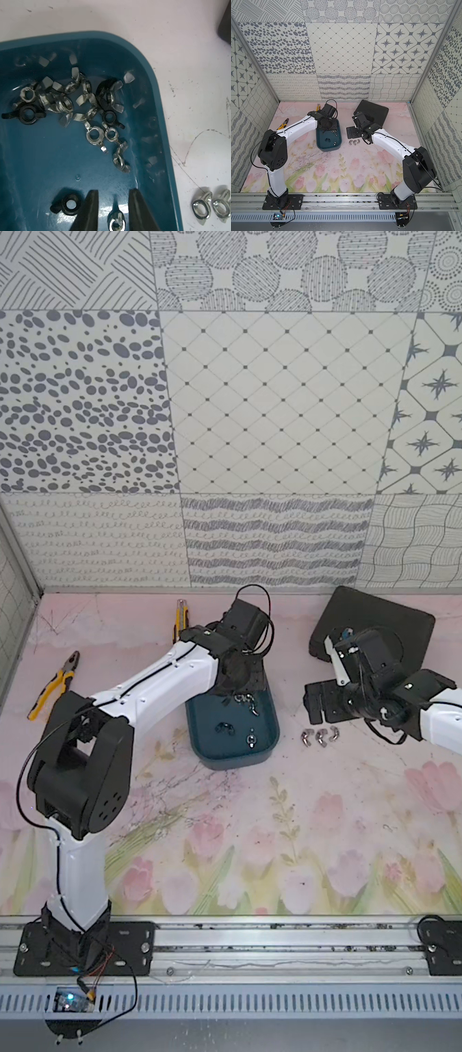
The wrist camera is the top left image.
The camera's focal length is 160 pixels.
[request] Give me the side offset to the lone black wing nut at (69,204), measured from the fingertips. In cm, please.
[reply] From here, 4.8 cm left.
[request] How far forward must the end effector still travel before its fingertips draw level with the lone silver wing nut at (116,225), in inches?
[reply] 1.9 in.
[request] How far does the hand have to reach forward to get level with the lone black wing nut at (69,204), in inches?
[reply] I'd say 2.0 in.
